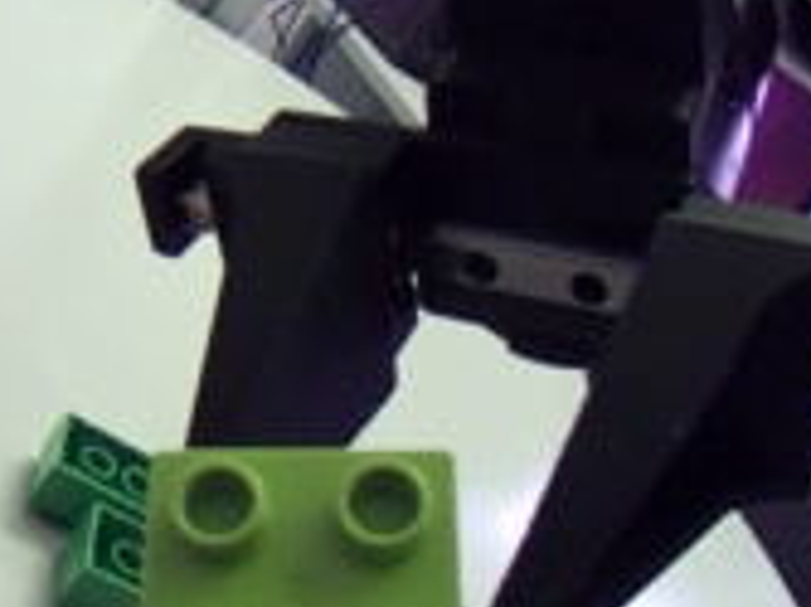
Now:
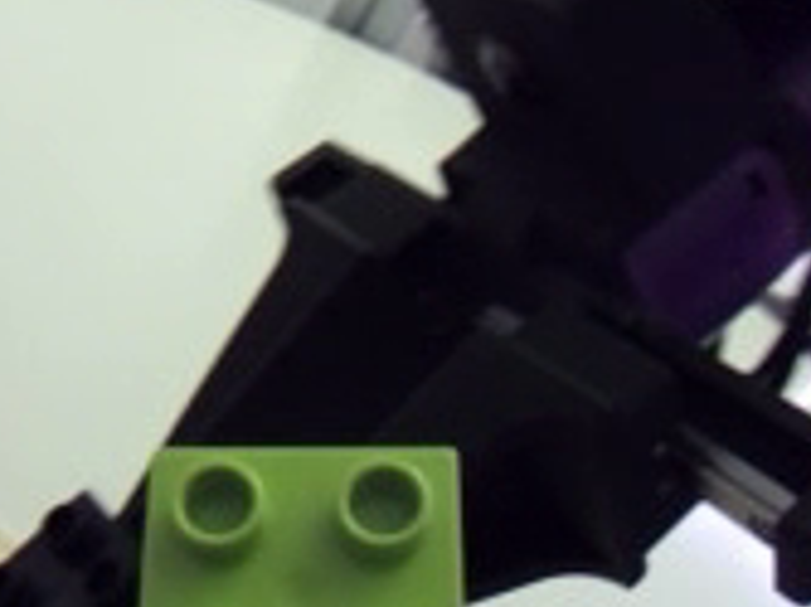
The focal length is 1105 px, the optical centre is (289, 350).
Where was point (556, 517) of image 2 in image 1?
moved
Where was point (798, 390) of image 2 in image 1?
hidden
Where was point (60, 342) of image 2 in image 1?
out of view
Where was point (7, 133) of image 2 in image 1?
out of view
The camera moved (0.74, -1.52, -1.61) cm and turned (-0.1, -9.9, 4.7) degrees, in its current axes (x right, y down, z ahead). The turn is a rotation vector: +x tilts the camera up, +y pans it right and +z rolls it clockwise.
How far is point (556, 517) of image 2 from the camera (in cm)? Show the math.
Match in image 1: it moved, so can't triangulate
Depth ≈ 18.2 cm
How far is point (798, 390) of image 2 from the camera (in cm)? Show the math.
Match in image 1: hidden, so can't triangulate
Depth ≈ 84.6 cm
